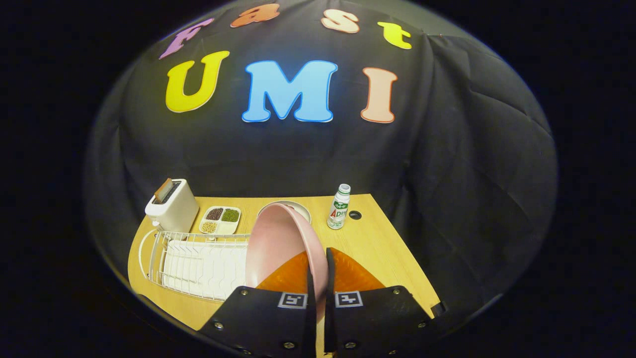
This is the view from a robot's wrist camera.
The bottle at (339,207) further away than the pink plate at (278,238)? Yes.
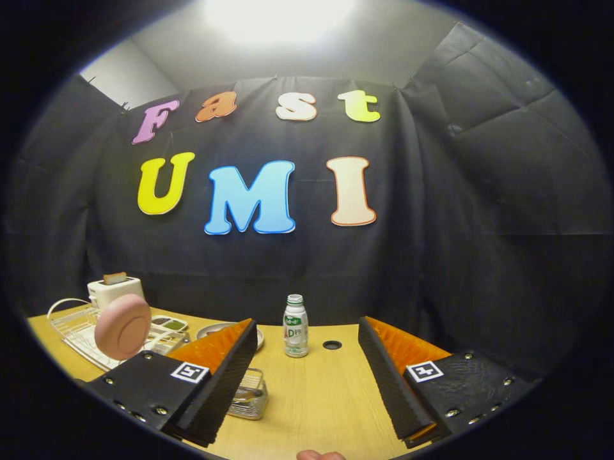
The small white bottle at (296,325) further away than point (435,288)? No.
